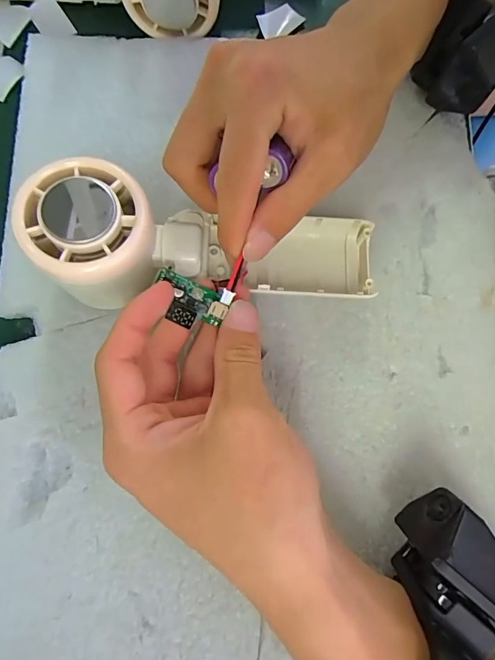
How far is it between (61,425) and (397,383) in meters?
0.178

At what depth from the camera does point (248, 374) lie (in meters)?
0.151

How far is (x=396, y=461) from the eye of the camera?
196 mm

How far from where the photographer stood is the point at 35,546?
189 mm

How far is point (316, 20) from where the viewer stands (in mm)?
253

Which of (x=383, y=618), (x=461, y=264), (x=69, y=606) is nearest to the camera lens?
(x=383, y=618)

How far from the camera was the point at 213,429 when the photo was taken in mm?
137

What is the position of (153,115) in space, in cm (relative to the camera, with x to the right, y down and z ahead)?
(-5.6, -12.8, 22.8)

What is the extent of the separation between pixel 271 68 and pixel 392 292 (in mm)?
127

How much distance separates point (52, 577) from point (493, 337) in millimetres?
257

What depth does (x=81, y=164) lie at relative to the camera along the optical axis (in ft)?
0.546

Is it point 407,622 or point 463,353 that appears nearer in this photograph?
point 407,622

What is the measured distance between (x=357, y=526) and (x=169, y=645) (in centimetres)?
10.6

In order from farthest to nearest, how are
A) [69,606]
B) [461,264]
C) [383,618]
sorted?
1. [461,264]
2. [69,606]
3. [383,618]

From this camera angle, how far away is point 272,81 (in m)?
0.142

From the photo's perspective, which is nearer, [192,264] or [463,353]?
[192,264]

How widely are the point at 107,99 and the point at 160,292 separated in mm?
148

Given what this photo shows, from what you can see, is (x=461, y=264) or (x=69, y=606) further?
(x=461, y=264)

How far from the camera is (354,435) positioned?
7.84 inches

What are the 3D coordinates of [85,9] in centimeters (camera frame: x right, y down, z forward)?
(-10.6, -20.9, 25.0)

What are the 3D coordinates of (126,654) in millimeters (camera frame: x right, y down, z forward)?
(-57, 153, 180)

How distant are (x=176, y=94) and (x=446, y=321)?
20.4 cm

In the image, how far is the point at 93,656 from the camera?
179 millimetres
